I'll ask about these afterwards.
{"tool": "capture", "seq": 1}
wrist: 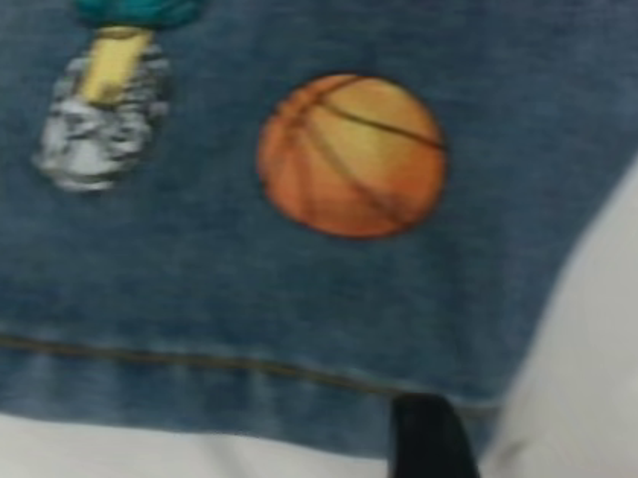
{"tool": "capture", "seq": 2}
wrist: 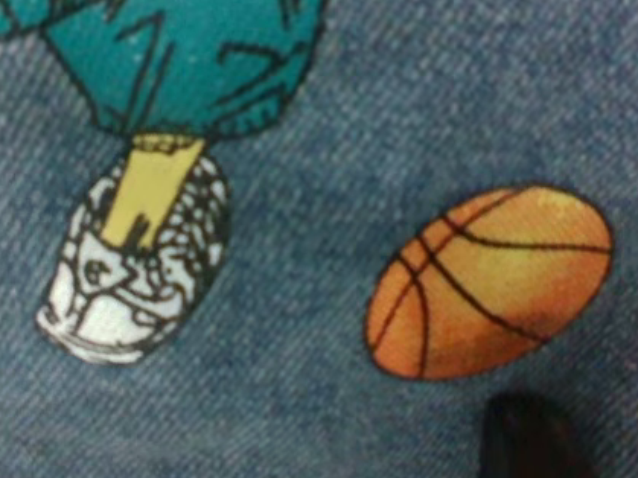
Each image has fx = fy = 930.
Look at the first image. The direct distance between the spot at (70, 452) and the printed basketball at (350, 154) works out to eight centimetres.
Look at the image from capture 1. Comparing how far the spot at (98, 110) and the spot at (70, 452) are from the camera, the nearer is the spot at (98, 110).
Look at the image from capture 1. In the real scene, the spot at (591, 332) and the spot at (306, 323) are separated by five centimetres, point to point.
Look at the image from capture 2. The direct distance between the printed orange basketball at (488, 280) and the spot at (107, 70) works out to five centimetres.
